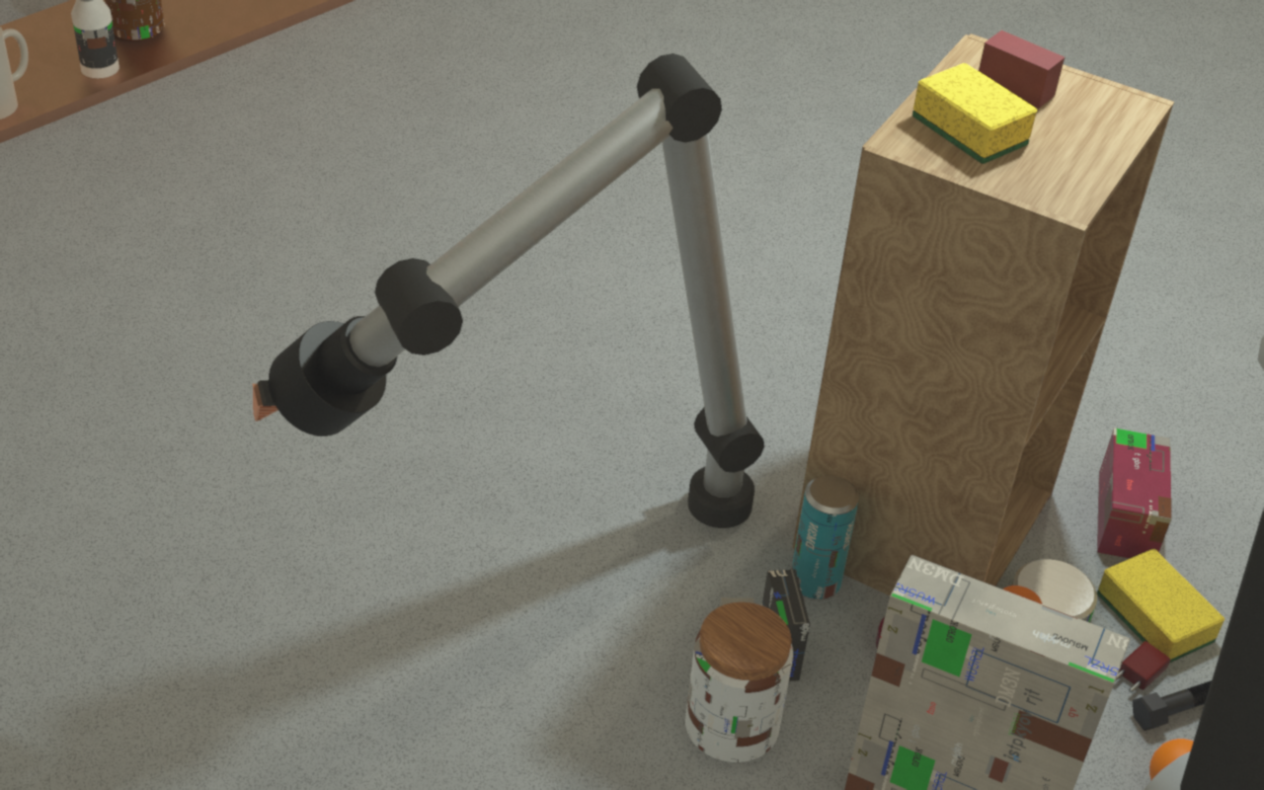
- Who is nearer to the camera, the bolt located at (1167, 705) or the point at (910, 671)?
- The point at (910, 671)
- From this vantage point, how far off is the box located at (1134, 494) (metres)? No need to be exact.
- 1.8 meters
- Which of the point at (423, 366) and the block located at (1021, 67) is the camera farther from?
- The point at (423, 366)
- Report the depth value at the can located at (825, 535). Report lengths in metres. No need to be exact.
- 1.7 meters
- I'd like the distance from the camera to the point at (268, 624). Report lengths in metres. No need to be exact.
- 1.7 meters
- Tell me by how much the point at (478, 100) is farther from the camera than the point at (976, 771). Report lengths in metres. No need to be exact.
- 0.9 meters
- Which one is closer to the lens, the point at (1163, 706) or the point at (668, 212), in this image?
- The point at (1163, 706)
